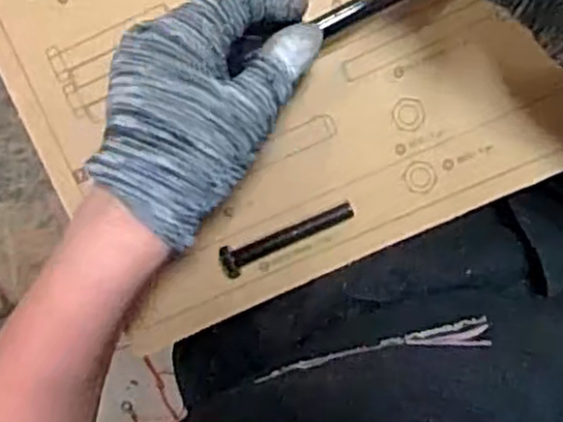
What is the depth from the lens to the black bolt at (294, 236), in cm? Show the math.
Opposite edges: (219, 264), (353, 216)
Real size parallel to the image plane ≈ 7.7 cm
Size in pixels = sqrt((353 - 219)^2 + (264 - 216)^2) = 142 px
Focal length ≈ 730 px
Distance = focal length * real size / size in pixels = 730 * 7.7 / 142 = 39.6 cm
